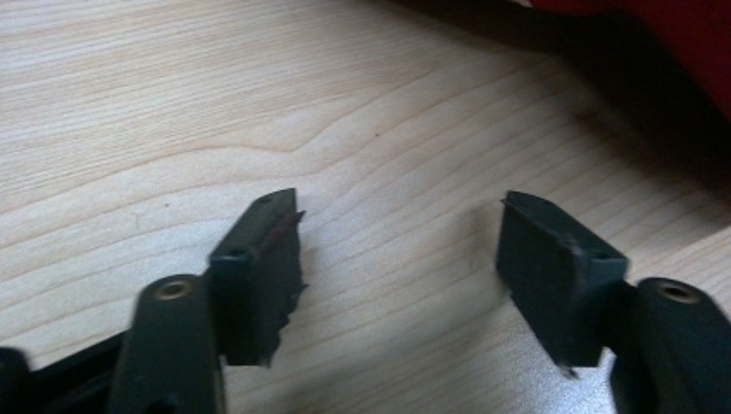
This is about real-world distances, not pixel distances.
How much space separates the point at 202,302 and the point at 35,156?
0.10 m

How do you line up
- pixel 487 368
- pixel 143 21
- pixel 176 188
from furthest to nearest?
pixel 143 21 → pixel 176 188 → pixel 487 368

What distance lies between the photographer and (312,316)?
0.328ft

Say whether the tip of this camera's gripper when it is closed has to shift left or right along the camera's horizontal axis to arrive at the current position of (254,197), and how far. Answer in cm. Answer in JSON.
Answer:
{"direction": "left", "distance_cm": 4.4}

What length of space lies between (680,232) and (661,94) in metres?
0.06

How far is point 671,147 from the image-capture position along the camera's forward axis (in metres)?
0.13

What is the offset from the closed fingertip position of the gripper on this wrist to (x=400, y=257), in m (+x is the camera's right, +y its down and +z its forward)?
(0.000, 0.007, -0.006)

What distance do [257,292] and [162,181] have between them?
0.230 feet

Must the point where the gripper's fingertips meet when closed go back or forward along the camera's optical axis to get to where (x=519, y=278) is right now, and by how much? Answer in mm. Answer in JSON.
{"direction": "back", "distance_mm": 31}

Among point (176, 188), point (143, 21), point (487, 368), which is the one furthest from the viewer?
point (143, 21)

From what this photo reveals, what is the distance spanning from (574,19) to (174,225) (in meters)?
0.17

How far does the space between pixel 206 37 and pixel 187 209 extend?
0.07 metres

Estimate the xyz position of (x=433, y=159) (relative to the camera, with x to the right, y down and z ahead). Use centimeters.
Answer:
(2.2, -1.6, 12.2)

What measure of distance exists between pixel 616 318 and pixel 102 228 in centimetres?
13.0

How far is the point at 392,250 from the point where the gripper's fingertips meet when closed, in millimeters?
8

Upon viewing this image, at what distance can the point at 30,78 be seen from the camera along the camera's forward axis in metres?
0.13

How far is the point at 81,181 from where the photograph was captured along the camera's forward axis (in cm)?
11.6

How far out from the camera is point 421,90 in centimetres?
13.4

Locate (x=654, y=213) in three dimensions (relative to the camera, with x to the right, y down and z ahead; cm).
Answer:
(8.9, 0.2, 11.5)

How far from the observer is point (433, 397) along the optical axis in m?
0.09

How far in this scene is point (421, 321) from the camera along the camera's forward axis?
0.10 metres

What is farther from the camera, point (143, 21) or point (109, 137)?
point (143, 21)

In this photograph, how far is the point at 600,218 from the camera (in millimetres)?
114

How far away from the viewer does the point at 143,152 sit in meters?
0.12

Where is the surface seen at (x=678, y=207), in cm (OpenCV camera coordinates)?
(9.8, 0.0, 11.6)

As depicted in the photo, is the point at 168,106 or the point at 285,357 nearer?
the point at 285,357
